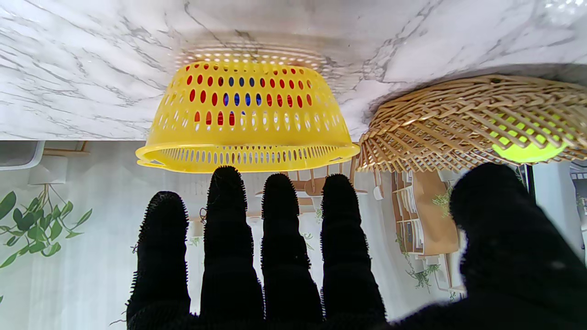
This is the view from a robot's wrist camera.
Operator: What's the depth to point x=573, y=79? Tell me briefly.
Robot: The camera is separated from point x=573, y=79 by 24.4 cm.
Operator: How far into the scene is point x=301, y=191, counting from the camera? Tell me briefly.
Robot: The range from the camera to point x=301, y=191 is 74.5 cm.
Operator: Camera distance of point x=144, y=51? Tell me briefly.
Robot: From the viewpoint of this photo, point x=144, y=51 is 16.8 cm away.
Operator: Point x=499, y=136 or point x=228, y=178, which one's closer? Tell me briefly.
Robot: In the comparison between point x=228, y=178 and point x=499, y=136, the closer to the camera is point x=228, y=178.
Operator: depth check: point x=175, y=27 beyond point x=206, y=170? (Y/N)
Robot: N
